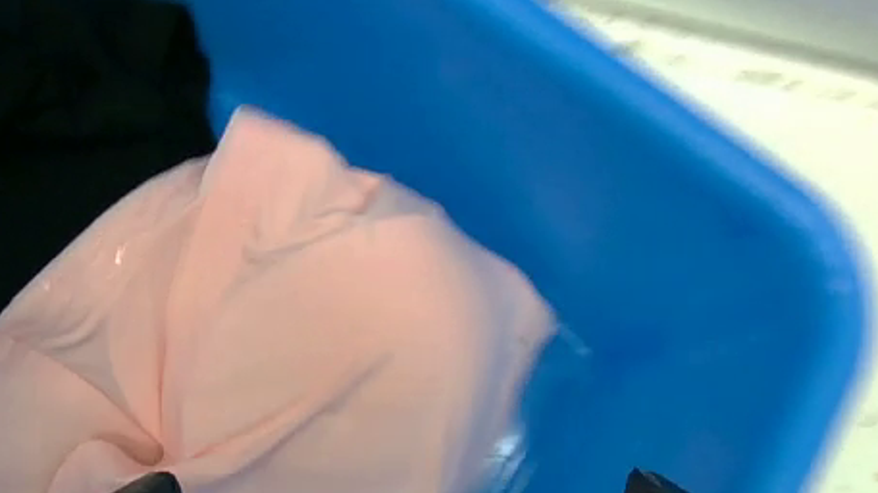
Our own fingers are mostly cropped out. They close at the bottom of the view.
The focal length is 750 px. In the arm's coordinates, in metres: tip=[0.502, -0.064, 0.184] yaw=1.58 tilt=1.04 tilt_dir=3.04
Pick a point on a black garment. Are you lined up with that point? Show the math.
Black garment: pixel (14, 104)
Where the gripper would land, going straight down: (367, 487)
Offset right in the picture: about -0.126 m
Offset up in the picture: about 0.131 m
Picture right, in the arm's axes = (cos(yaw), sin(yaw)) = (cos(1.58), sin(1.58)) = (-0.009, 1.000)
Picture up, in the arm's axes = (-sin(yaw), cos(yaw)) = (-1.000, -0.009)
Move = offset right * picture right + offset up * picture up = -0.126 * (-0.009, 1.000) + 0.131 * (-1.000, -0.009) = (-0.130, -0.127) m
New position = tip + move = (0.502, -0.064) + (-0.130, -0.127) = (0.372, -0.191) m
Distance to move = sqrt((-0.130)^2 + (-0.127)^2) = 0.182 m
Lined up (within 0.02 m)? 0.182 >= 0.02, so no
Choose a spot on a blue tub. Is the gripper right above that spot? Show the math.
Blue tub: pixel (703, 282)
Where the gripper would land, going straight down: (367, 487)
Offset right in the picture: about 0.111 m
Offset up in the picture: about 0.068 m
Picture right, in the arm's axes = (cos(yaw), sin(yaw)) = (cos(1.58), sin(1.58)) = (-0.009, 1.000)
Picture up, in the arm's axes = (-sin(yaw), cos(yaw)) = (-1.000, -0.009)
Move = offset right * picture right + offset up * picture up = 0.111 * (-0.009, 1.000) + 0.068 * (-1.000, -0.009) = (-0.069, 0.110) m
New position = tip + move = (0.502, -0.064) + (-0.069, 0.110) = (0.433, 0.046) m
Distance to move = sqrt((-0.069)^2 + 0.110^2) = 0.130 m
Lined up (within 0.02 m)? 0.130 >= 0.02, so no
